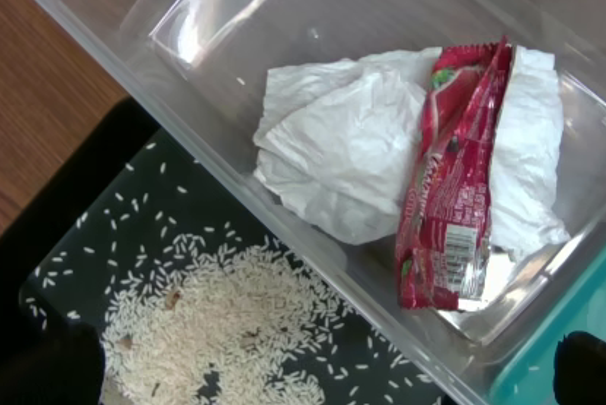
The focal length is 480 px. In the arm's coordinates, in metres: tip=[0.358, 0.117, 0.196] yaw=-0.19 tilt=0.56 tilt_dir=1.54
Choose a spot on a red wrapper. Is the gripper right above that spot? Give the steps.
Red wrapper: at (441, 244)
Spot straight below the gripper: (353, 288)
Error right in the picture ≈ 0.042 m
Error up in the picture ≈ 0.017 m
Picture right, in the arm's axes = (cos(yaw), sin(yaw)) = (cos(-0.19), sin(-0.19)) = (0.982, -0.189)
Picture up, in the arm's axes = (-sin(yaw), cos(yaw)) = (0.189, 0.982)
Move = error right × picture right + error up × picture up = 0.042 × (0.982, -0.189) + 0.017 × (0.189, 0.982) = (0.044, 0.009) m
Target = tip + move = (0.358, 0.117) + (0.044, 0.009) = (0.402, 0.126) m
Length of the move = √(0.044² + 0.009²) = 0.045 m
Lined up (within 0.02 m)? 0.045 ≥ 0.02, so no
